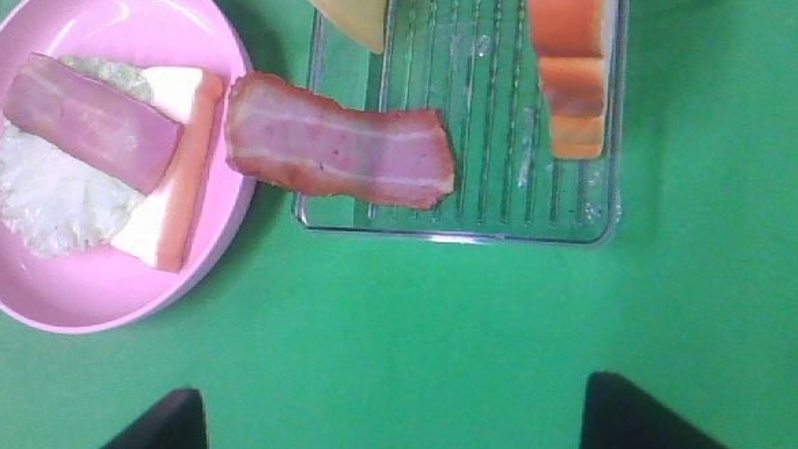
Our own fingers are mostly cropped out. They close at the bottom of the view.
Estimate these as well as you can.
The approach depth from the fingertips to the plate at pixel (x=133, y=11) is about 33 centimeters.
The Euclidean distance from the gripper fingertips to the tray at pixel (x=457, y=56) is 25 centimeters.
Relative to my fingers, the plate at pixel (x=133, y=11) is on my left.
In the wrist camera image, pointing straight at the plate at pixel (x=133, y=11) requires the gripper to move up.
